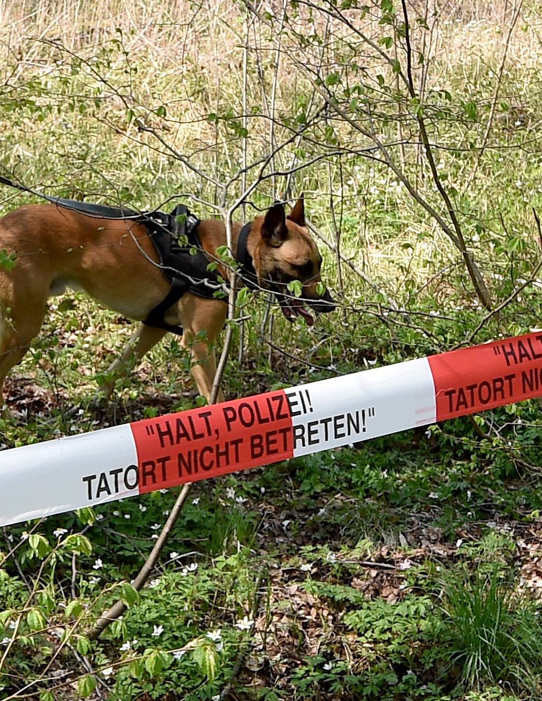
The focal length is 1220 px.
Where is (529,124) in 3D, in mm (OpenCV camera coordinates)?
(1767, -1538, 8519)

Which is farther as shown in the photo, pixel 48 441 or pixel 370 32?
pixel 370 32

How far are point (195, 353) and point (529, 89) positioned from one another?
541 centimetres

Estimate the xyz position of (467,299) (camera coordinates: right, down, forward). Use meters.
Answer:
(1.05, -0.27, 6.60)

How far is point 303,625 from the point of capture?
14.6 feet

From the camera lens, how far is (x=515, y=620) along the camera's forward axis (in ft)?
14.3

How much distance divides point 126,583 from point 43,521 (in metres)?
2.32

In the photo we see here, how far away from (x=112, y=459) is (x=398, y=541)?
1939 millimetres

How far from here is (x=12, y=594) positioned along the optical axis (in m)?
3.99

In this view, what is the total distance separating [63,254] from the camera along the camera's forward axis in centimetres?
558

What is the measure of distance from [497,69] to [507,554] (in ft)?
18.6

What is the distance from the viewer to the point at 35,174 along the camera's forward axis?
777cm

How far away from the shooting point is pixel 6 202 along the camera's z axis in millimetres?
7103

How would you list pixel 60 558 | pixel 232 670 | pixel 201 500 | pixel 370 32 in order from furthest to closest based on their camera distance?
pixel 370 32 → pixel 201 500 → pixel 232 670 → pixel 60 558

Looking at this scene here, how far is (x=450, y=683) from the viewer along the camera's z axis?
4258 mm

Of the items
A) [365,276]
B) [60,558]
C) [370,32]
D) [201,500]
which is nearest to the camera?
[60,558]

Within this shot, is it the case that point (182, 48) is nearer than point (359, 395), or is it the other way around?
point (359, 395)

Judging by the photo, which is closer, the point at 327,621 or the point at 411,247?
the point at 327,621

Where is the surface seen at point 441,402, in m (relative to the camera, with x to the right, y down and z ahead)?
(0.53, 0.16, 3.86)

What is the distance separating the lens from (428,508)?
5.21m

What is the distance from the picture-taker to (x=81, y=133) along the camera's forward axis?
8.50 metres

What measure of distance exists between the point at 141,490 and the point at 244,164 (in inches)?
72.2

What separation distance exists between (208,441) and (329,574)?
144 centimetres
